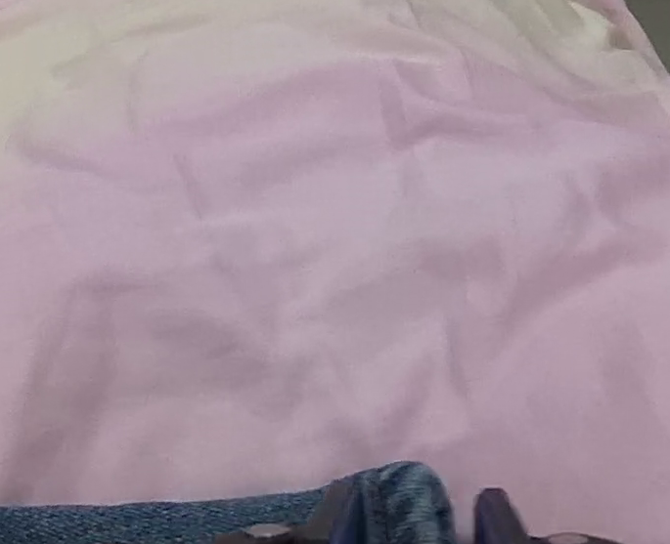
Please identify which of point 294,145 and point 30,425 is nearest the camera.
Point 30,425 is closest.
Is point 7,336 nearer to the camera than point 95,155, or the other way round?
It looks like point 7,336 is nearer.
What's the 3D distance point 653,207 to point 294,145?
roughly 125 mm
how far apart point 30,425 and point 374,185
I'd say 133 mm.
